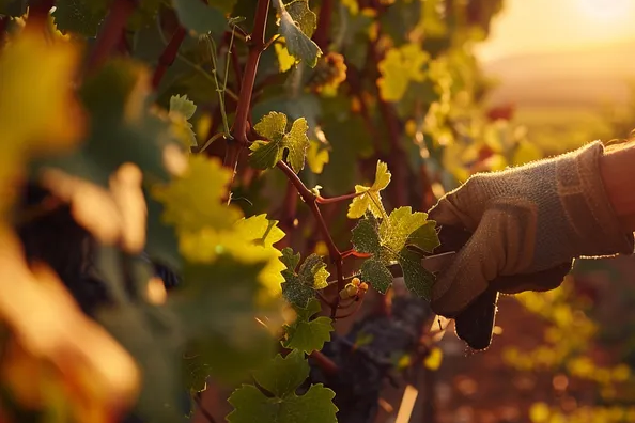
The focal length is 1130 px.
The distance between the camera and the green grape leaf at (278, 416) comes out to 81 centimeters.
Out of the spot at pixel (140, 48) and the spot at pixel (35, 225), closest to the camera is the spot at pixel (35, 225).
A straight line from the green grape leaf at (278, 416) to the work glove at (527, 228) would be 30 centimeters long.
Out of the glove cuff and the spot at pixel (1, 93), the one further from the camera is the glove cuff.
